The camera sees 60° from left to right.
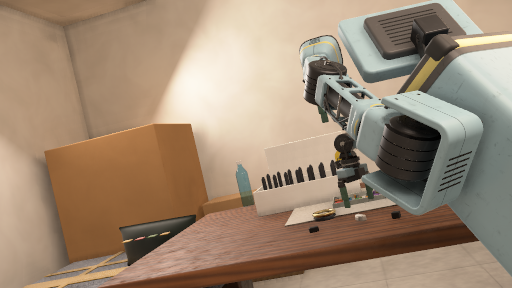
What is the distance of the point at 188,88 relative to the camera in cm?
404.1

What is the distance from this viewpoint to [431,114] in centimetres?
72.5

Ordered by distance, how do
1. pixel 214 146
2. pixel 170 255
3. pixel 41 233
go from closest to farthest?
pixel 170 255 < pixel 41 233 < pixel 214 146

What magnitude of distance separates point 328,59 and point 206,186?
3.03 metres

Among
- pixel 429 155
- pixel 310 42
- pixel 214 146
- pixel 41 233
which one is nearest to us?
pixel 429 155

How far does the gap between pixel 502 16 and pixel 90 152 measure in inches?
132.53

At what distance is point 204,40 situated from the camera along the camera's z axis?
3.99m

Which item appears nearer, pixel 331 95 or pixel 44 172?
pixel 331 95

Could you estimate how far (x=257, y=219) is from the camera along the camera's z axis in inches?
81.69

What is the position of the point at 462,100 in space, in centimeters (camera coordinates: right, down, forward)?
(36.8, -7.8, 79.2)

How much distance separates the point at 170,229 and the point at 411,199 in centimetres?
197.2

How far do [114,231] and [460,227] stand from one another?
2669mm

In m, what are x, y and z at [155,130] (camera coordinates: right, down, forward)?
(-0.728, -0.098, 3.219)

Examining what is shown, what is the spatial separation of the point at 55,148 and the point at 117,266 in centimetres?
111.9

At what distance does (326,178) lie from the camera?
2.06 m

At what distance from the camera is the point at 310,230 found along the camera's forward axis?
5.045 ft

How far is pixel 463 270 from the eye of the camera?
2836 millimetres

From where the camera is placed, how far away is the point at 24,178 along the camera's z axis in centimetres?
330.9

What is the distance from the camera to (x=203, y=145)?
4037 millimetres

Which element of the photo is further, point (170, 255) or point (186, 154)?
point (186, 154)

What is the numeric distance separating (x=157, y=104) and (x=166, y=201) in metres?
1.21

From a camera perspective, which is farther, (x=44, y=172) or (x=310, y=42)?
(x=44, y=172)

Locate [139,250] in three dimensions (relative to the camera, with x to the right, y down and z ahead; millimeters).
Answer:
(-692, 632, 2637)
